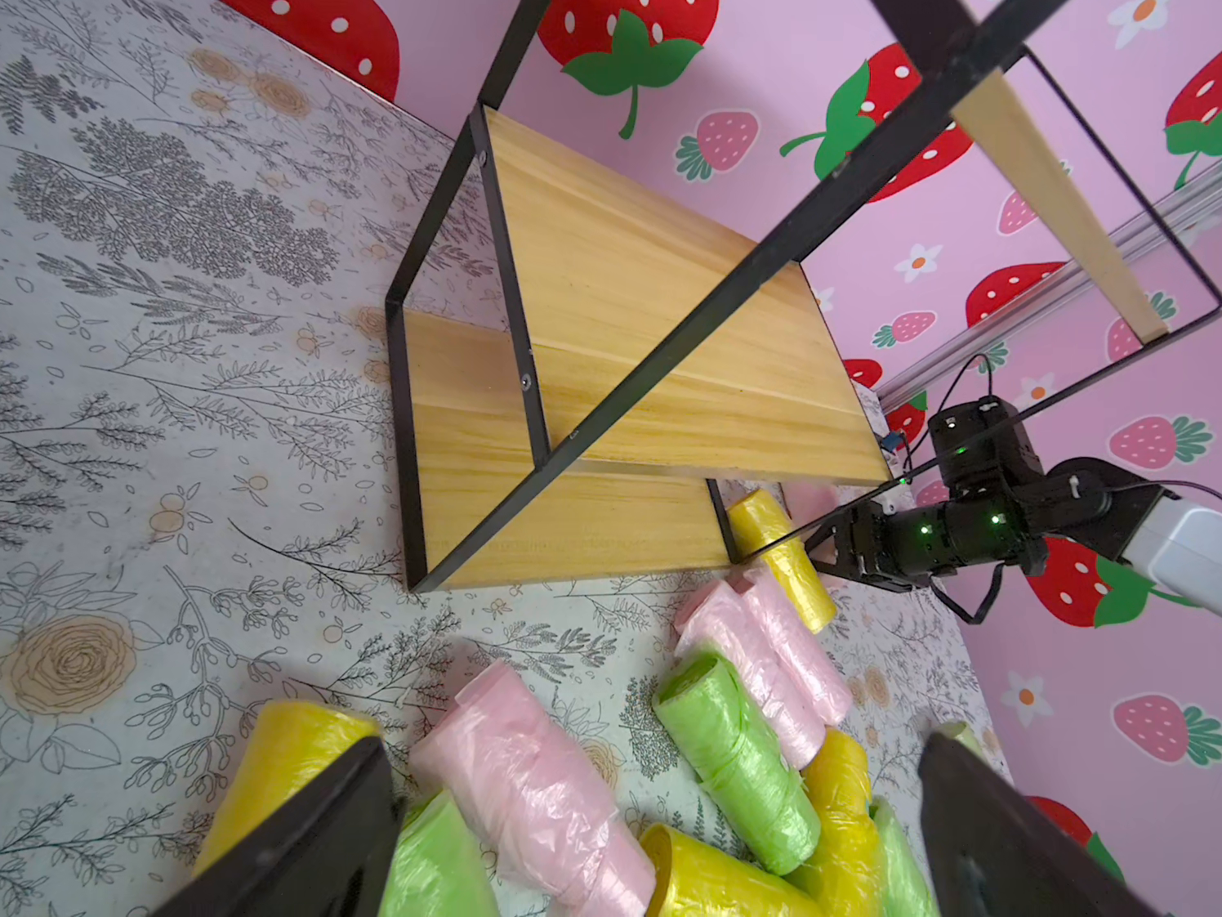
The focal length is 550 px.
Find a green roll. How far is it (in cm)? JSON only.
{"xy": [715, 724], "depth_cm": 36.8}
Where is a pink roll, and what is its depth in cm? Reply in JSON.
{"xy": [531, 792], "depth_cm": 27.3}
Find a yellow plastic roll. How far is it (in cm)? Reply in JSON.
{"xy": [301, 735], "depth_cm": 23.1}
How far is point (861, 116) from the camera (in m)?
0.583
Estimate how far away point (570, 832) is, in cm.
27.8
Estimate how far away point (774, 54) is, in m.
0.530
